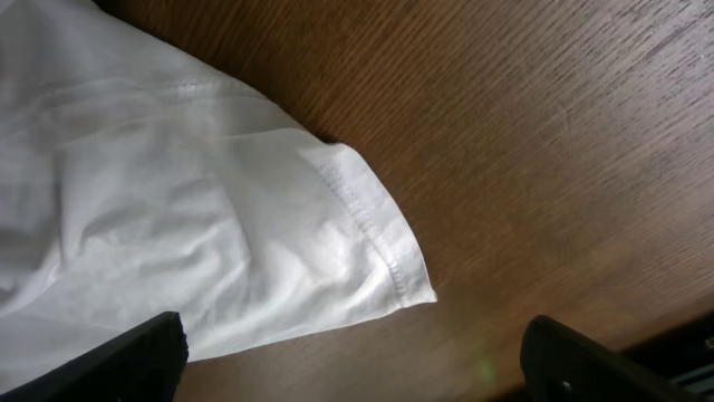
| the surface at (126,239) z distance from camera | 0.174 metres |
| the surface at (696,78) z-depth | 0.132 metres |
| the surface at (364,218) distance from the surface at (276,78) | 0.070 metres |
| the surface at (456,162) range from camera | 0.157 metres |
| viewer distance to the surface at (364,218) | 0.166 metres |
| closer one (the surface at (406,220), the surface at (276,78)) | the surface at (276,78) |
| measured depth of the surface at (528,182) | 0.160 metres |
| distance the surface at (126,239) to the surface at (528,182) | 0.190 metres |
